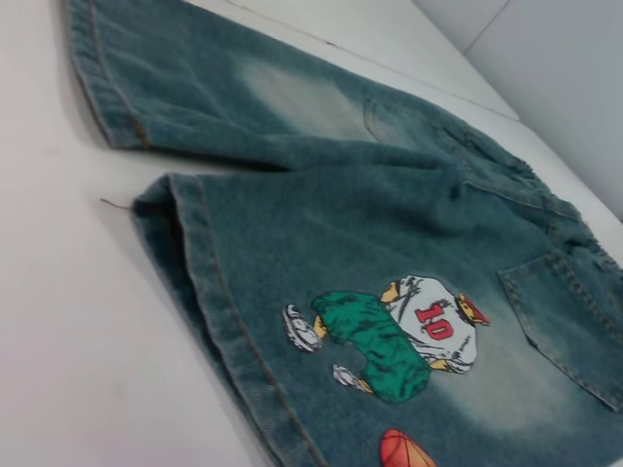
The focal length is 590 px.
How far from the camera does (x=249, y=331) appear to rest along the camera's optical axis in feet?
0.756

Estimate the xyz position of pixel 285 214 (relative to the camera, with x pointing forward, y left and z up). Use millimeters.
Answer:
(306, 10, 12)

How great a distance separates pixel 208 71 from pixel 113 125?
0.429ft

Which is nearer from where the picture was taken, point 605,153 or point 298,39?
point 298,39

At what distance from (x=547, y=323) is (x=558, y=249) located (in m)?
0.142

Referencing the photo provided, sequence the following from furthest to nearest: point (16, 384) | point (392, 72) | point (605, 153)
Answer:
point (605, 153)
point (392, 72)
point (16, 384)

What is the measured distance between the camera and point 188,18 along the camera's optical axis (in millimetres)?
413

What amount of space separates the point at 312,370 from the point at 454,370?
0.098 meters

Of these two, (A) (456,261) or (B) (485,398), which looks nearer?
(B) (485,398)

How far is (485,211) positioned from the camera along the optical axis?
43.8 centimetres

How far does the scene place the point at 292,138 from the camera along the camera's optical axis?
31.9cm

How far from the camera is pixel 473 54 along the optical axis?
1.008m

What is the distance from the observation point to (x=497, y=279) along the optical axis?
412mm

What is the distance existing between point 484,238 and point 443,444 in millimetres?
214

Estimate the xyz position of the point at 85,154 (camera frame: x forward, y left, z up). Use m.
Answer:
(0.256, 0.094, 0.036)

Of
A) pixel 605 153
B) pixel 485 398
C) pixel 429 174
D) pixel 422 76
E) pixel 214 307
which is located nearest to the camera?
pixel 214 307

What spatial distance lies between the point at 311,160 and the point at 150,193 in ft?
0.358

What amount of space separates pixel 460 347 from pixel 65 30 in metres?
0.271

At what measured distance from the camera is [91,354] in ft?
0.620

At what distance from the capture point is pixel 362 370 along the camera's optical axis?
257 mm

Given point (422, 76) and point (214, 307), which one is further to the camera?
point (422, 76)

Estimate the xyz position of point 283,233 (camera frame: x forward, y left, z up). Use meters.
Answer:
(0.294, 0.011, 0.002)

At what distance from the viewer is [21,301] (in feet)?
0.618
